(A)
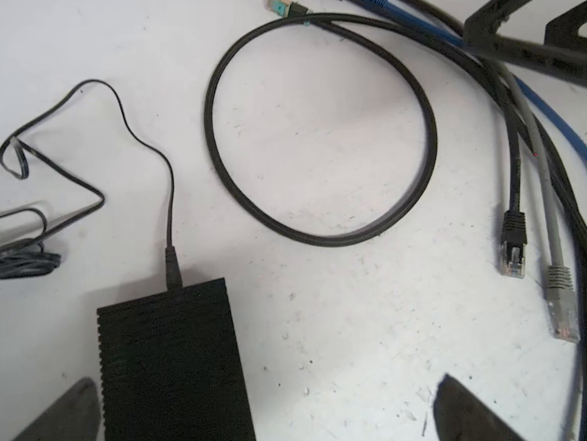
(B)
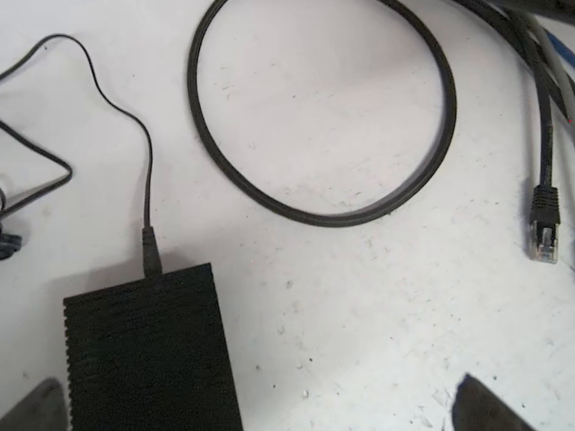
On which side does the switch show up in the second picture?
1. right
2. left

2

